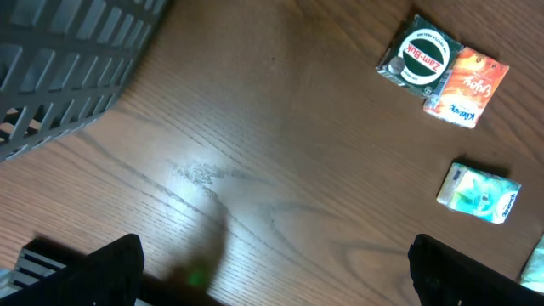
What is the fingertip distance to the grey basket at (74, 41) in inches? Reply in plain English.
roughly 6.8in
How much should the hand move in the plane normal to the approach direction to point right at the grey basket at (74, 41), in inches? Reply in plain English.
You'd move 4.7in to the left and 2.4in up.
